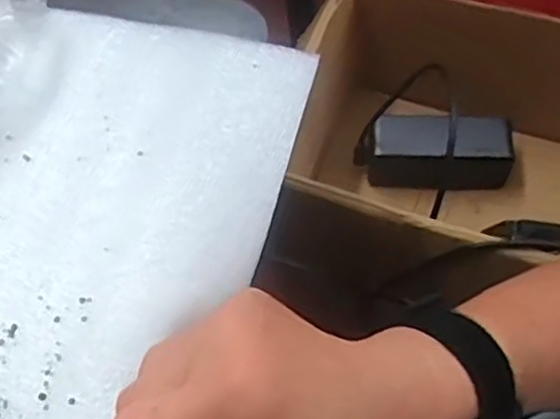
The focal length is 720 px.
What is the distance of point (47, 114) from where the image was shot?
38.1cm

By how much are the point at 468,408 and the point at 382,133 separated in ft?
1.28

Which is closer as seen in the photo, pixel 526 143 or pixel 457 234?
pixel 457 234

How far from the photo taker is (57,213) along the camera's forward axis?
35.1 cm

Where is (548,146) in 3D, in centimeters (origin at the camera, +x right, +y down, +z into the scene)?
(26.1, -6.1, 70.9)

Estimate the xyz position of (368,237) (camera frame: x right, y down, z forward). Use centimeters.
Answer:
(7.1, 2.2, 58.2)

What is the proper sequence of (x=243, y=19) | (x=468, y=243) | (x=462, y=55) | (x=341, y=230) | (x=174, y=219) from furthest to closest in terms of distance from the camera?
(x=462, y=55) > (x=341, y=230) > (x=468, y=243) > (x=243, y=19) > (x=174, y=219)

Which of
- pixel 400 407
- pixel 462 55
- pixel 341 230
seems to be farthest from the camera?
pixel 462 55

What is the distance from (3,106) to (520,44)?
0.44m

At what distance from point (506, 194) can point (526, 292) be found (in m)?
0.35

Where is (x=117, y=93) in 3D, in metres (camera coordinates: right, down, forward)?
(-0.086, -0.062, 0.379)

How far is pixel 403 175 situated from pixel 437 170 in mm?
33

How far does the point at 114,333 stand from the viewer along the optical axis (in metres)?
0.32

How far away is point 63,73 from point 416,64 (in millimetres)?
404

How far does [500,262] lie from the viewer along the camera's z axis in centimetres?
51.3

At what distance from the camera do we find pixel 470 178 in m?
0.68

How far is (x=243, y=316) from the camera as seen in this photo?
0.29 meters

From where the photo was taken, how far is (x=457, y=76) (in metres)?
0.69

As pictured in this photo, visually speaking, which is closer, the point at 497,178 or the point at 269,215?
the point at 269,215

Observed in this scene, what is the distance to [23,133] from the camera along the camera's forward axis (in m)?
0.38

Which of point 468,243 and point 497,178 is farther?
point 497,178

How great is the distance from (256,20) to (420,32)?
0.983 ft

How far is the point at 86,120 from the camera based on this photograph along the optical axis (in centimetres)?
37.6
